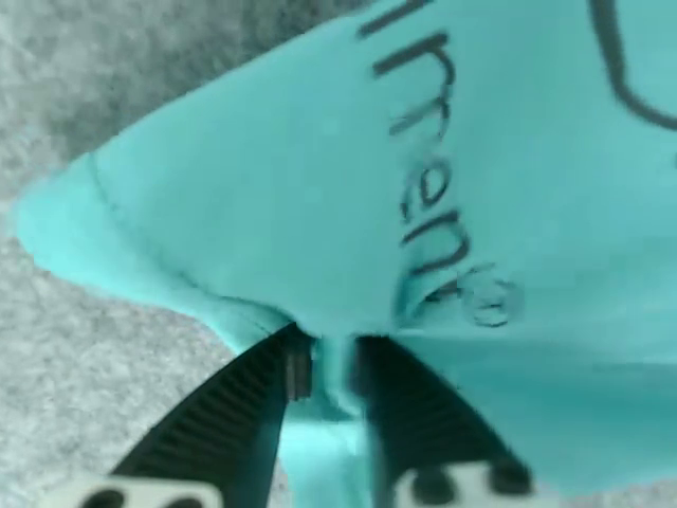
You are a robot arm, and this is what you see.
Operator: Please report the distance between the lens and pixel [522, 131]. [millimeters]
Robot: 89 millimeters
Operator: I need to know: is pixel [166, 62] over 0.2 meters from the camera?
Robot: nope
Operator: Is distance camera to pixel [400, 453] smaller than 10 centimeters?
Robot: yep
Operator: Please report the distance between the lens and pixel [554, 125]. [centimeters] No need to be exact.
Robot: 9 centimeters
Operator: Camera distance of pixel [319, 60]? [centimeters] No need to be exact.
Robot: 8 centimeters
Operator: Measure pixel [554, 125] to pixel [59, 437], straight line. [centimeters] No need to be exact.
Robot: 15 centimeters
